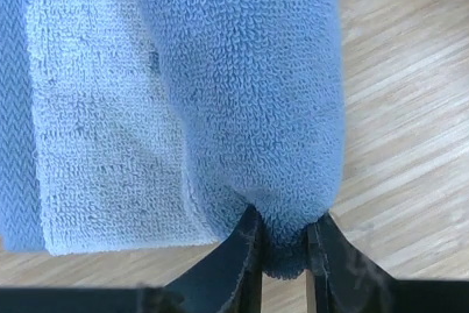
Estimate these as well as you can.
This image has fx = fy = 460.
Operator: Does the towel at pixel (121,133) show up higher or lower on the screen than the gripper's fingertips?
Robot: higher
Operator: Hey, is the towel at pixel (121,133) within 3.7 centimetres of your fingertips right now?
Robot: no
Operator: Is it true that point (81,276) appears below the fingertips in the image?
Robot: yes
